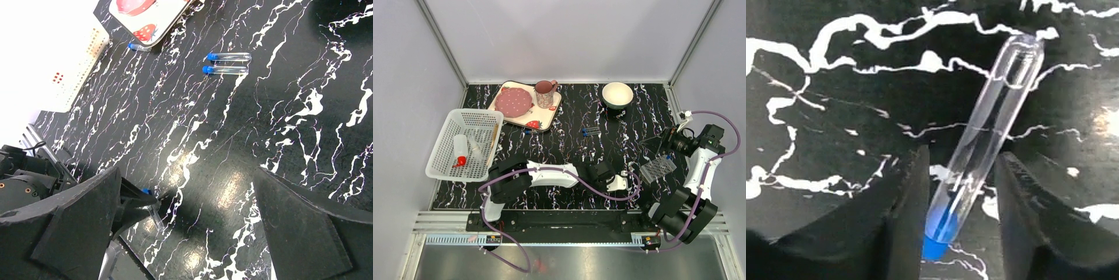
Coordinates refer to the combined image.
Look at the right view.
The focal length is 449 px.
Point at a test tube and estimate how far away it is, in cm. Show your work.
Location: (986, 133)
Opposite edges: (925, 258), (1032, 34)
Size in pixels = sqrt((1032 - 925)**2 + (258 - 34)**2) = 248 px
True size ~ 8.6 cm
Depth = focal length * true size / size in pixels = 449 * 8.6 / 248 = 15.6 cm
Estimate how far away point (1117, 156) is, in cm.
14.6
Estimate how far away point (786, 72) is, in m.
0.15
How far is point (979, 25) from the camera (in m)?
0.14
